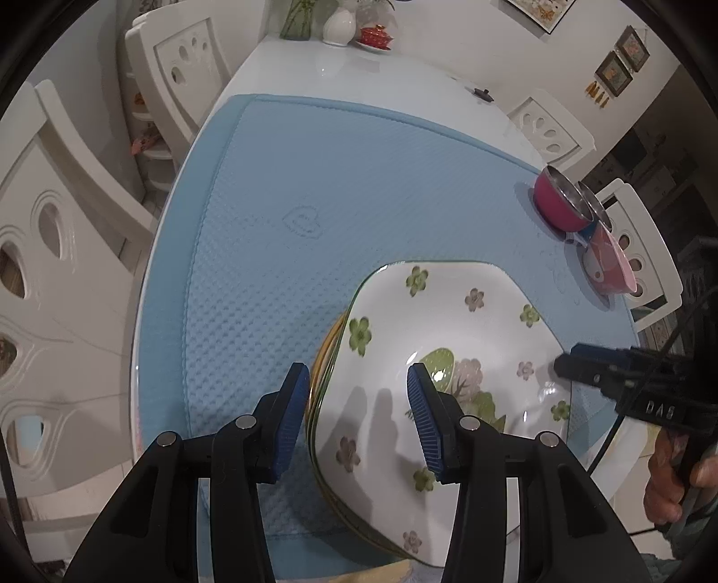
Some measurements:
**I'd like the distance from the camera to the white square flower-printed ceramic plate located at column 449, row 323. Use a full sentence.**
The camera's distance to the white square flower-printed ceramic plate located at column 449, row 323 comes out to 16.4 centimeters.

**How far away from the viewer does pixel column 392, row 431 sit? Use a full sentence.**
The scene depth at pixel column 392, row 431 is 12.7 centimeters.

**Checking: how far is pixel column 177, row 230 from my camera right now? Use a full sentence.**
Relative to the camera, pixel column 177, row 230 sits at a depth of 17.0 centimeters.

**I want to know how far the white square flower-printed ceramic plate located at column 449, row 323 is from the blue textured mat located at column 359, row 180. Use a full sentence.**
The distance from the white square flower-printed ceramic plate located at column 449, row 323 to the blue textured mat located at column 359, row 180 is 16.3 centimeters.

